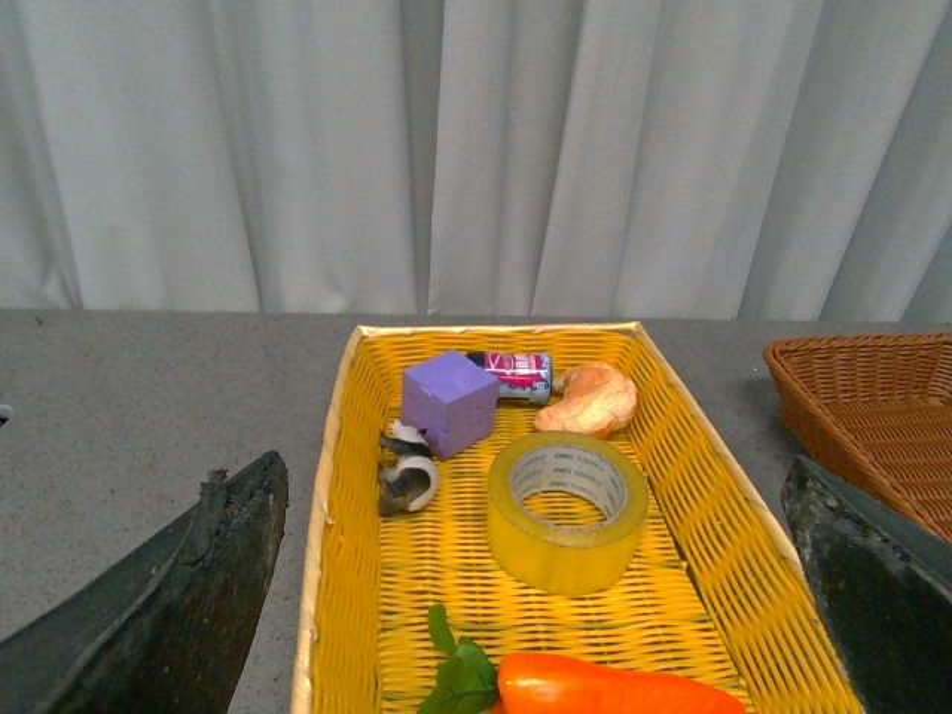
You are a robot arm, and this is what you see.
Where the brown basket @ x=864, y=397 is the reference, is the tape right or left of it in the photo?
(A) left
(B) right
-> A
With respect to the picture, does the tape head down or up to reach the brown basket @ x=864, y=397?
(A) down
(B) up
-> B
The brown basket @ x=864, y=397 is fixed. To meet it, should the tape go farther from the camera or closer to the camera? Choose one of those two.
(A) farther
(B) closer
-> A
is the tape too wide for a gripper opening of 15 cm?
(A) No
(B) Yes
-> A
